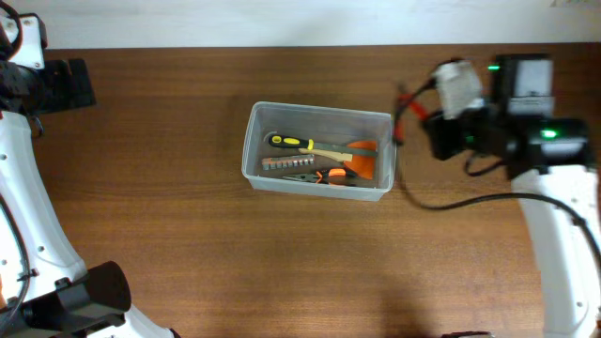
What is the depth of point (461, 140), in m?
0.60
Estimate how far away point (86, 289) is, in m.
0.41
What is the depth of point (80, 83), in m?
0.60
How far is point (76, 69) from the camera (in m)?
0.60
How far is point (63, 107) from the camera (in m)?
0.58
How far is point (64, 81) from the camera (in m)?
0.58
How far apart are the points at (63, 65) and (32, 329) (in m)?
0.34
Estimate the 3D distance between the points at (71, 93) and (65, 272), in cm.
27.8
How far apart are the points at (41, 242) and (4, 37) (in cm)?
24.8
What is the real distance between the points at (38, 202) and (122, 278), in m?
0.14
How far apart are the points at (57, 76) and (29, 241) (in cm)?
26.6
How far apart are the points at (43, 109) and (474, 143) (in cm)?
58.2
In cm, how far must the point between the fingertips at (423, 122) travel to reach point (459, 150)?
10.4
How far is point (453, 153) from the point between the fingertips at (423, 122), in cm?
10.6
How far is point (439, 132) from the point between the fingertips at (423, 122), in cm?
10.8
